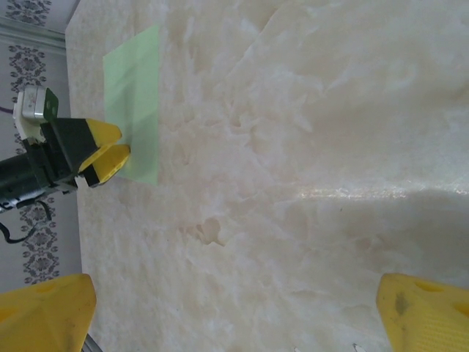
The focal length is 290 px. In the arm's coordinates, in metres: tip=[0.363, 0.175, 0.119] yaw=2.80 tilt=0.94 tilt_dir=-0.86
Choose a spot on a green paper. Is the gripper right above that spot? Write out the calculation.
Green paper: at (130, 66)
Where the gripper would land: (379, 235)
Offset right in the image ≈ -0.338 m
Offset up in the image ≈ 0.182 m
Image right, in the arm's axes = (cos(yaw), sin(yaw)) = (cos(2.80), sin(2.80)) = (-0.942, 0.335)
Image up, in the arm's axes = (-sin(yaw), cos(yaw)) = (-0.335, -0.942)
Move = offset right × image right + offset up × image up = -0.338 × (-0.942, 0.335) + 0.182 × (-0.335, -0.942) = (0.257, -0.285) m
New position = tip + move = (0.363, 0.175) + (0.257, -0.285) = (0.620, -0.110) m
Distance to move = √(0.257² + (-0.285)²) = 0.384 m
Lined up (within 0.02 m)? 0.384 ≥ 0.02, so no
